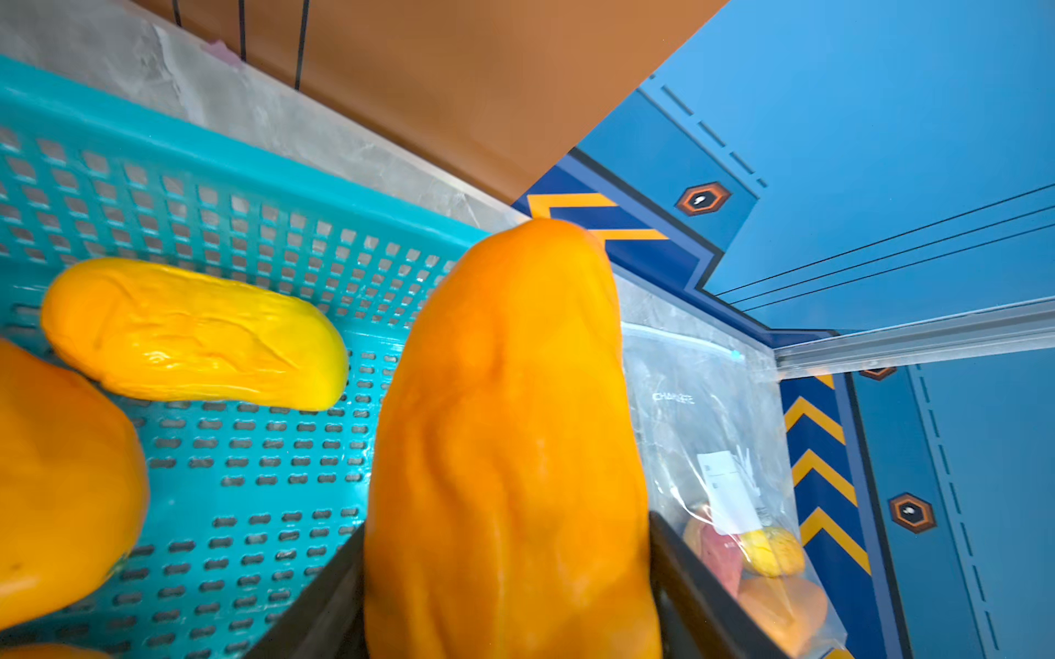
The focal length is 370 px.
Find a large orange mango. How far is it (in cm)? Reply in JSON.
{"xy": [507, 520], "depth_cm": 6.9}
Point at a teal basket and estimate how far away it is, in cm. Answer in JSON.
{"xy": [118, 182], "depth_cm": 13.8}
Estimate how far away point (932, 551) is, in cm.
48.4
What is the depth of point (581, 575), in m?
0.068
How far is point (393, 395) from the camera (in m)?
0.086
